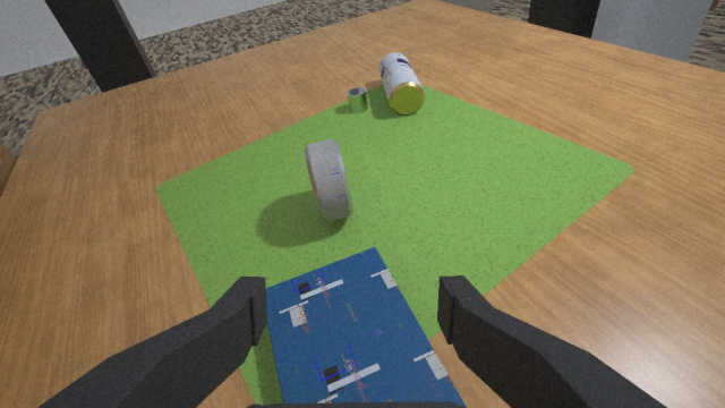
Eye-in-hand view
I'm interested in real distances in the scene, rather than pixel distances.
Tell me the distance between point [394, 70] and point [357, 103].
0.076 metres
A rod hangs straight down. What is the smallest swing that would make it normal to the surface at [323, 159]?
23 deg
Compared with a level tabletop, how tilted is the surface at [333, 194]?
73 deg
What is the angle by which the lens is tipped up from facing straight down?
49 deg
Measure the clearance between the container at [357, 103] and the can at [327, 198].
0.183 metres
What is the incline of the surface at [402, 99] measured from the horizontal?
90 deg
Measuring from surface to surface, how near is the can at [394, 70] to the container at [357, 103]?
0.030 metres
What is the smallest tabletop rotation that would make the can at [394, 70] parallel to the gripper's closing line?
86 deg
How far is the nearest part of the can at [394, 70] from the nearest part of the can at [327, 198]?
0.168 metres
